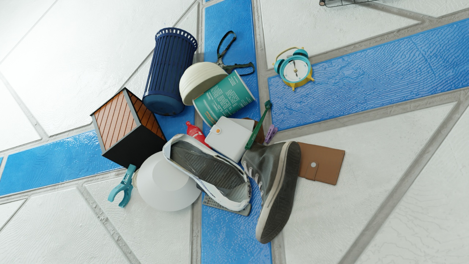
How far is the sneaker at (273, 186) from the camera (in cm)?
77.4
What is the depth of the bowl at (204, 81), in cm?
95.8
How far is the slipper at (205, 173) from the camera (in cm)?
85.4
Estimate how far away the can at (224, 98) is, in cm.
93.3
